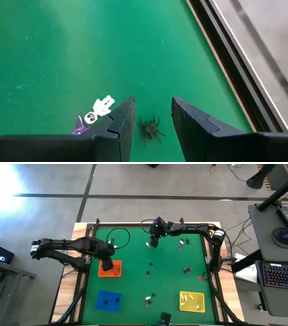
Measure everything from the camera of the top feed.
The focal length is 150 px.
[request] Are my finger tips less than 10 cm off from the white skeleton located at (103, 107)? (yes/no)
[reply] yes
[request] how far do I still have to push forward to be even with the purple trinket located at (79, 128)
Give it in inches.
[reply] 1.3 in
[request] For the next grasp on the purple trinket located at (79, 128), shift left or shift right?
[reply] left
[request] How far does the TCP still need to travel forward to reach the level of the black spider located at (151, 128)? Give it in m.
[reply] 0.038 m
